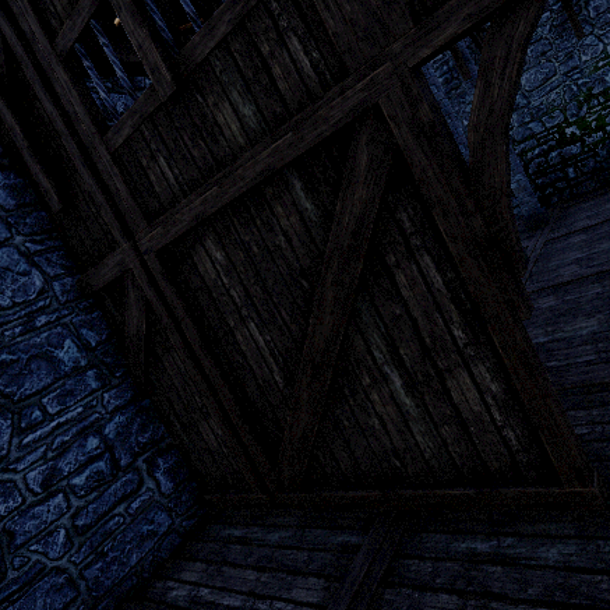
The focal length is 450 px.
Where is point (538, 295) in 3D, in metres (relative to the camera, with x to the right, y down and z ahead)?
(3.67, -0.17, 6.69)

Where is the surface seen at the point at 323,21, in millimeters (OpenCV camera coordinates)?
(111, -1705, 2497)

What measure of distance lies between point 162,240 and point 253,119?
5.19ft

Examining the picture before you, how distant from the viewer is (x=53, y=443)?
4933mm

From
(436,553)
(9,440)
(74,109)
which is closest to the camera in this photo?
(436,553)

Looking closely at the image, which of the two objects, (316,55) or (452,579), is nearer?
(316,55)

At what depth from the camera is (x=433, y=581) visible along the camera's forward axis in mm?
3165

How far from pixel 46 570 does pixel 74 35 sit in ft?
15.7

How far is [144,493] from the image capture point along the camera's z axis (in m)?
5.41

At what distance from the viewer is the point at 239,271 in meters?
3.88

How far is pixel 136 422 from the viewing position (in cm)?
552

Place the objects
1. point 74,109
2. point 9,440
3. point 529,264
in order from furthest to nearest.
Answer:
point 529,264, point 9,440, point 74,109

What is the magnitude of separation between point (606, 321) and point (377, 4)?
14.7ft

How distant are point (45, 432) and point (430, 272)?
4.20 meters

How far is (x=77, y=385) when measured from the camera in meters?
5.19

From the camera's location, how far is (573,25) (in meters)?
10.0

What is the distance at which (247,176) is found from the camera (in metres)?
3.27

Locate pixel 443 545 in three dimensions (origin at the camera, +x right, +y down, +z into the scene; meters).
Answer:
(1.02, 1.72, 3.39)

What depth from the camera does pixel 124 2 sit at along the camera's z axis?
3.18 m

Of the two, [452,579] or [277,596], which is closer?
[452,579]

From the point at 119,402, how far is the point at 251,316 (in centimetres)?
236

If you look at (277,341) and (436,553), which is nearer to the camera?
(436,553)

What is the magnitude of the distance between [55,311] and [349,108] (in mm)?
4128
